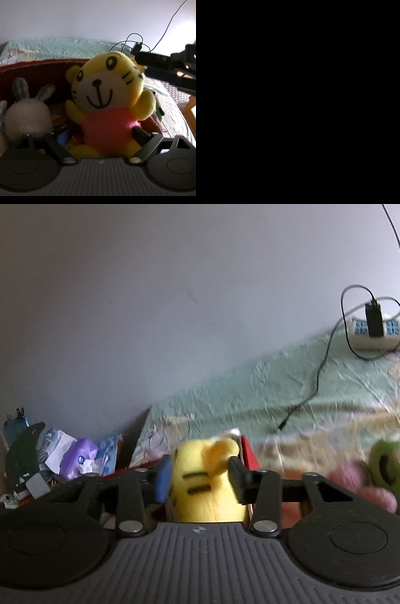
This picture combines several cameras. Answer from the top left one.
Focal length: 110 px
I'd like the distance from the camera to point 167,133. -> 33.8 cm
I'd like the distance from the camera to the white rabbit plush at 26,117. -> 11.3 cm
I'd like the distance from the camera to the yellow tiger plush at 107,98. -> 13.3 cm
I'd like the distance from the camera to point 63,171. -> 4.8 cm
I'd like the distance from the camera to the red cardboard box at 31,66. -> 14.8 cm
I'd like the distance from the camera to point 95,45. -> 53.9 cm
